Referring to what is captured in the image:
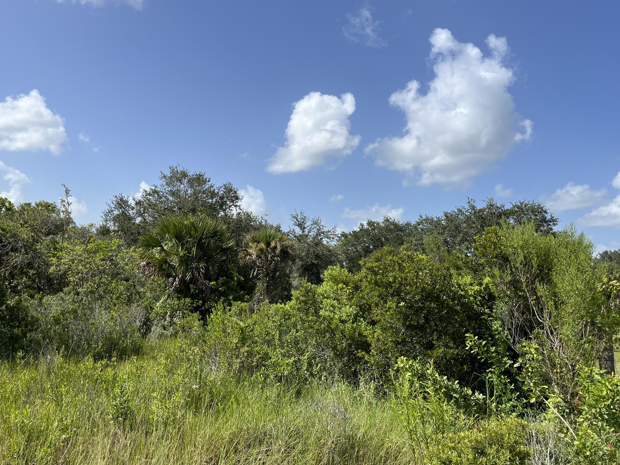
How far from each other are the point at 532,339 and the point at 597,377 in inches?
60.5

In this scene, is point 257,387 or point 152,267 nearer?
point 257,387

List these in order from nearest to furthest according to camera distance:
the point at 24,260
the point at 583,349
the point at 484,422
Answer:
the point at 484,422 < the point at 583,349 < the point at 24,260

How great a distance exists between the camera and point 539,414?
379cm

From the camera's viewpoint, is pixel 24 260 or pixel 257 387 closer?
pixel 257 387

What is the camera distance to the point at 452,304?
469 centimetres

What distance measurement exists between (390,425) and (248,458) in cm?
141

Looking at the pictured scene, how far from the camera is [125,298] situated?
1022 centimetres

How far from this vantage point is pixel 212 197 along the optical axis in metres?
19.8

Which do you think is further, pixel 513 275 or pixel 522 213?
pixel 522 213

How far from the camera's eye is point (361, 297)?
569cm

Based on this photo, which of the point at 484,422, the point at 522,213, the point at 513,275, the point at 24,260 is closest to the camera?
the point at 484,422

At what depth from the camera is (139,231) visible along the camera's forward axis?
18.8 m

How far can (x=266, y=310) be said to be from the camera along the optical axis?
6724mm

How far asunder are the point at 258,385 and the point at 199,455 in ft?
4.77

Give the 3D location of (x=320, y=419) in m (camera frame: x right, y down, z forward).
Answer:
(0.09, 1.68, 3.34)

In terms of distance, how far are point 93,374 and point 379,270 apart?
12.0ft

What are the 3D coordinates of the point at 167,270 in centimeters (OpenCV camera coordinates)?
(-454, 123, 1200)

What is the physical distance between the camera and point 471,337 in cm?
418

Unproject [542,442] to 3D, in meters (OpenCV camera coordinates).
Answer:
(1.73, 1.57, 2.76)

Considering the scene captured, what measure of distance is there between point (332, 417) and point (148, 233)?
1094 cm

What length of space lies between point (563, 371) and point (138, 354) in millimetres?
6503

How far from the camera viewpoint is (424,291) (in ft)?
15.5
